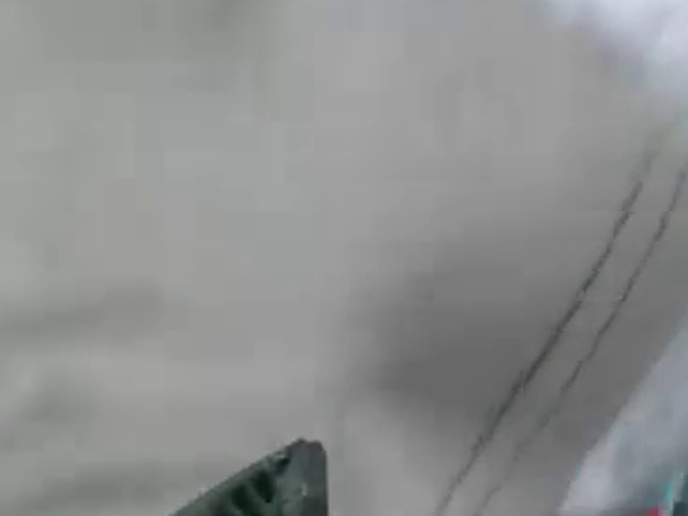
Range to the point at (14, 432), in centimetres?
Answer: ~17.7 centimetres
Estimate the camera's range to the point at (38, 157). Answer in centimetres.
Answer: ~17.4 centimetres
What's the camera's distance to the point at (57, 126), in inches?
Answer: ~6.8 inches
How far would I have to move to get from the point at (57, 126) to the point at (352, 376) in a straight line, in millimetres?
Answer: ~77 millimetres
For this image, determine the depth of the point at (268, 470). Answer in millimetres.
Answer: ~121 millimetres
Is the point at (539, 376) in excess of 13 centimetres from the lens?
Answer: yes
